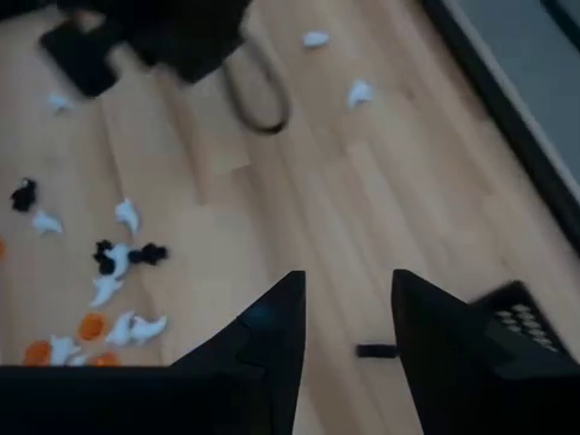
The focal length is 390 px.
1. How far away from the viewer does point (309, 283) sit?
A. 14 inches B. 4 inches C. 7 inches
A
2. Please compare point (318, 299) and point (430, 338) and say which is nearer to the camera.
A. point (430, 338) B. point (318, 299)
A
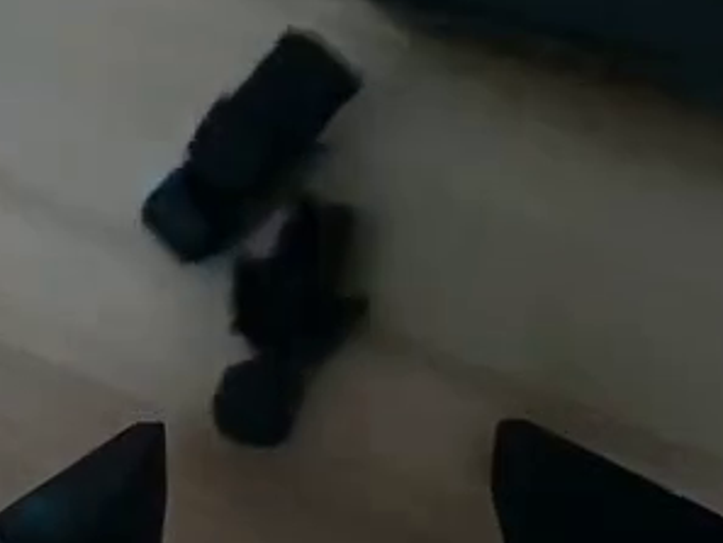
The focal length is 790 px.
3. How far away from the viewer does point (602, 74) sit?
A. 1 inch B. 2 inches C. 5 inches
C
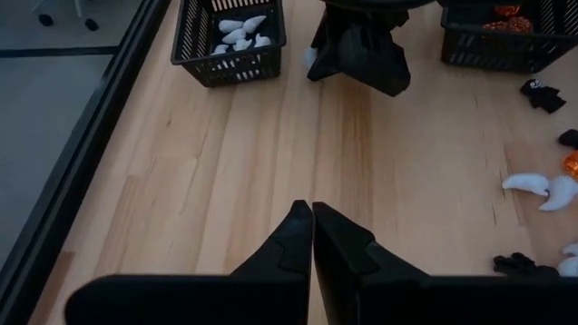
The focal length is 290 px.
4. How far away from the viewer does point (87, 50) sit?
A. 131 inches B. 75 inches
B
